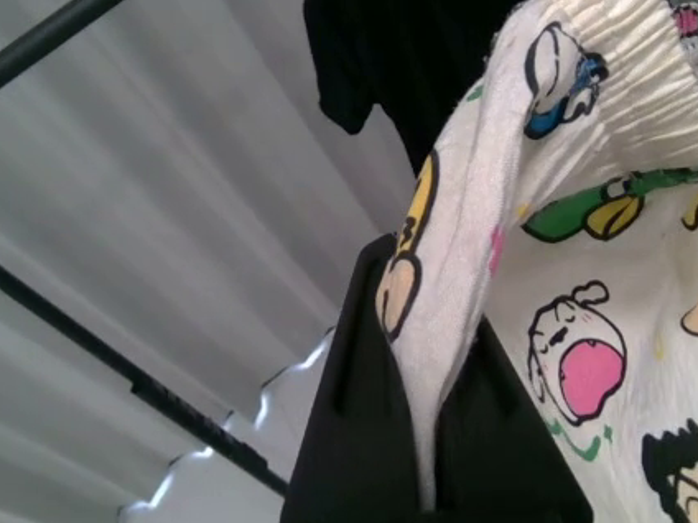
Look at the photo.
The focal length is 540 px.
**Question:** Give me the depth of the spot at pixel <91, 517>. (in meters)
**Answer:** Around 1.501 m.

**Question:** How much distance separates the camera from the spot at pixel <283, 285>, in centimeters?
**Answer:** Around 152.2 cm.

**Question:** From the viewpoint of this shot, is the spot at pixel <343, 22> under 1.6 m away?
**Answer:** Yes.

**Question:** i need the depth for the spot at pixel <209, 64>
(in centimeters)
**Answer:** Around 116.3 cm.

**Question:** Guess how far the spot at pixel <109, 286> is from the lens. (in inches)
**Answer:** Around 50.1 in.

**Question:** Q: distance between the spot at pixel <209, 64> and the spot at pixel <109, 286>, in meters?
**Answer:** Around 0.566 m.

